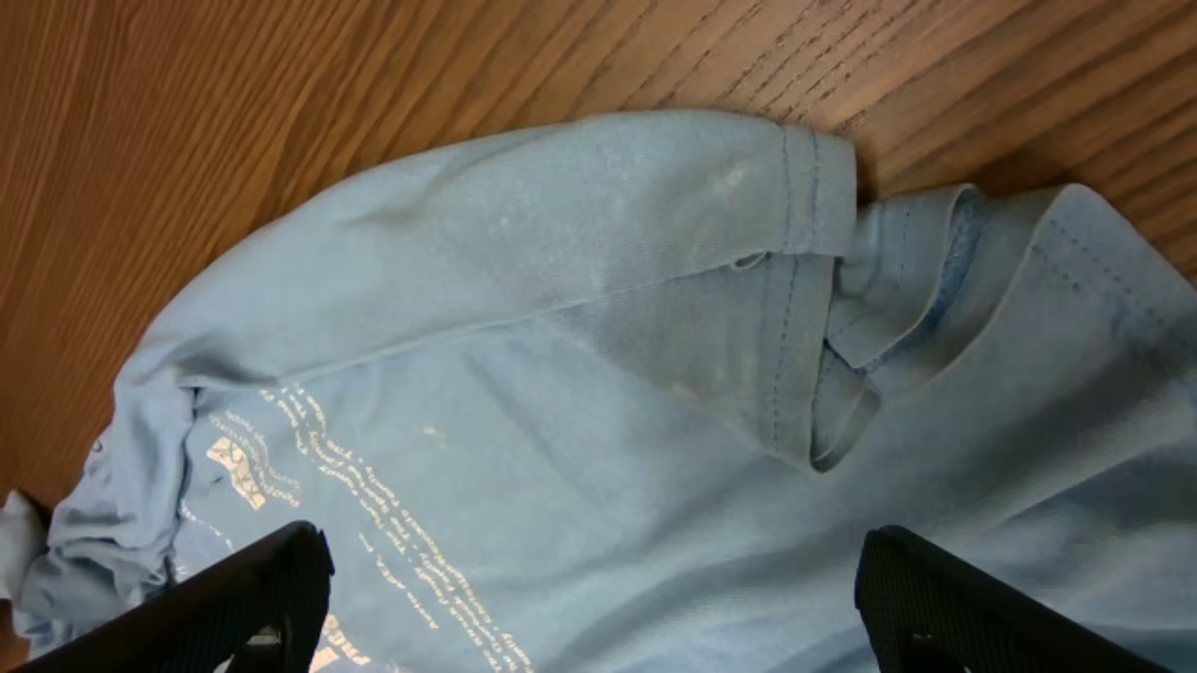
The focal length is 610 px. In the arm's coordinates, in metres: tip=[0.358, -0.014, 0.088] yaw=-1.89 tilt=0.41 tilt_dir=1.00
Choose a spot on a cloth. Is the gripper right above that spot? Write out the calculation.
Cloth: at (468, 395)
Spot straight below the gripper: (701, 386)
Gap right in the image ~ -0.092 m
Gap up in the image ~ -0.030 m
Image right, in the arm's axes = (cos(yaw), sin(yaw)) = (cos(-1.89), sin(-1.89)) = (-0.314, -0.949)
Image up, in the arm's axes = (-sin(yaw), cos(yaw)) = (0.949, -0.314)
Move = gap right * image right + gap up * image up = -0.092 * (-0.314, -0.949) + (-0.030) * (0.949, -0.314) = (0.000, 0.097) m
Target = tip + move = (0.358, -0.014) + (0.000, 0.097) = (0.358, 0.083) m
Distance to move = sqrt(0.000**2 + 0.097**2) = 0.097 m
Lined up (within 0.02 m)? 0.097 >= 0.02, so no
